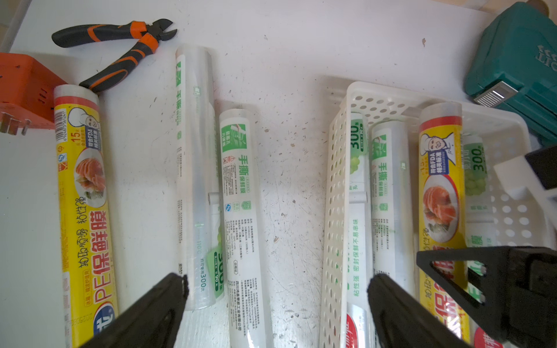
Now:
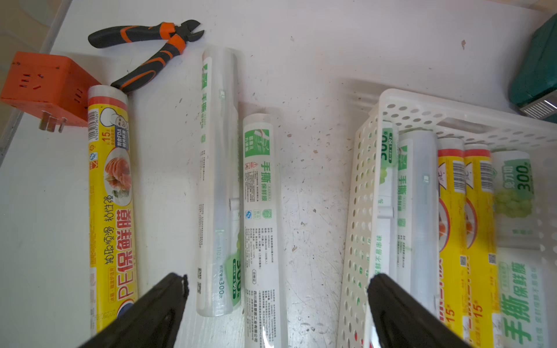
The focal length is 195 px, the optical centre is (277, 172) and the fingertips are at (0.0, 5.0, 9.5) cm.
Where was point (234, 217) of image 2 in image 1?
[214, 211]
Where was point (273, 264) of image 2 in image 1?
[254, 253]
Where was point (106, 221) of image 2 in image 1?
[79, 223]
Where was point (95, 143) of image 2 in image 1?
[64, 144]
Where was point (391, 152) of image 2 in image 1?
[362, 141]
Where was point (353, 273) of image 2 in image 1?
[331, 257]
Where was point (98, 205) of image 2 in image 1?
[70, 208]
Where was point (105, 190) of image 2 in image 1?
[76, 192]
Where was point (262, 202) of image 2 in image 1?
[241, 195]
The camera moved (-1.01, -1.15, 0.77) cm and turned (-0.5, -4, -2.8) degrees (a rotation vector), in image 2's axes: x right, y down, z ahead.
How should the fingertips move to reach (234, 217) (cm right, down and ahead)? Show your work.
Match in image 1: (214, 211)
Lens distortion: small
Without the rotation = (214, 211) rotated by (0.5, 4, 2.8) degrees = (227, 206)
Disparity in y = 206 - 217 = -11 px
Pixels from centre = 206 - 172 = 34 px
Depth = (focal length * move down - pixels from centre * move ahead) / disparity = (195 * (-1.15) - 34 * 0.77) / (-11) = (-224.25 - 26.18) / (-11) = -250.43 / (-11) = 22.8 cm
Right of the camera ≈ -5.0 cm
Down from the camera ≈ 4.9 cm
From the fingertips = (right, down, depth) - fingertips = (-5.0, 4.9, 22.8) - (0.0, 5.0, 9.5) = (-5.0, -0.1, 13.3) cm
Between the fingers? no
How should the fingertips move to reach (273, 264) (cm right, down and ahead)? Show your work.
Match in image 1: (254, 253)
Lens distortion: small
Without the rotation = (254, 253) rotated by (0.5, 4, 2.8) degrees = (264, 250)
Disparity in y = 250 - 264 = -14 px
Pixels from centre = 250 - 172 = 78 px
Depth = (focal length * move down - pixels from centre * move ahead) / disparity = (195 * (-1.15) - 78 * 0.77) / (-14) = (-224.25 - 60.06) / (-14) = -284.31 / (-14) = 20.3 cm
Right of the camera ≈ -0.4 cm
Down from the camera ≈ 9.0 cm
From the fingertips = (right, down, depth) - fingertips = (-0.4, 9.0, 20.3) - (0.0, 5.0, 9.5) = (-0.4, 4.0, 10.8) cm
Between the fingers? no
